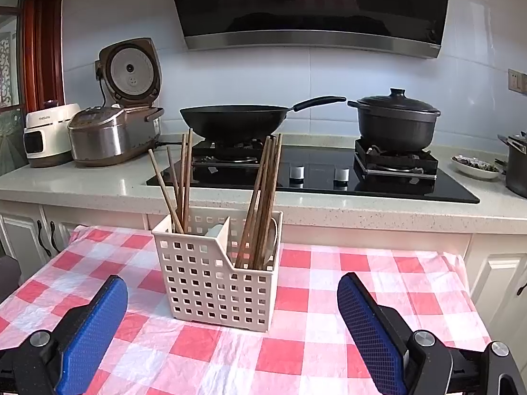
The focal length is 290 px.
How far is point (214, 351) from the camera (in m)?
0.34
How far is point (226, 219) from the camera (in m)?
0.39
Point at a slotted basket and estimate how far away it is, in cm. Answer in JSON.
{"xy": [205, 287], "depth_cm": 35.8}
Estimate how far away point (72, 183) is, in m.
0.74
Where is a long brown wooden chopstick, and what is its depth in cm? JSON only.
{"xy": [173, 214], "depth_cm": 38.5}
